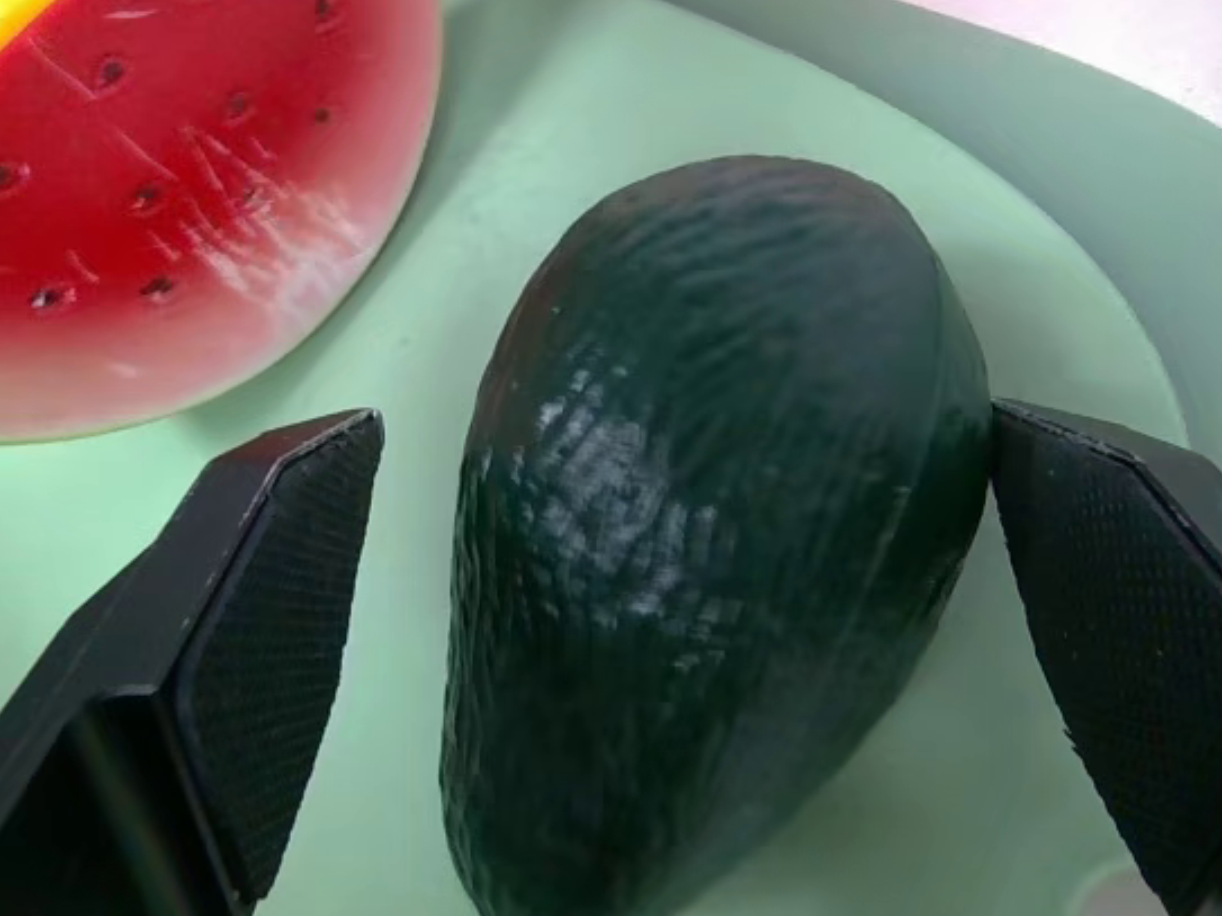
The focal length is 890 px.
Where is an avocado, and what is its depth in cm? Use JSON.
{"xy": [725, 473], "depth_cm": 7.8}
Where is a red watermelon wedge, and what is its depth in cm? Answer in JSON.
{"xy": [145, 199], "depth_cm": 12.4}
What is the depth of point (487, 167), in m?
0.169
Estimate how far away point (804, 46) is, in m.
0.153
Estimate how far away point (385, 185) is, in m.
0.158
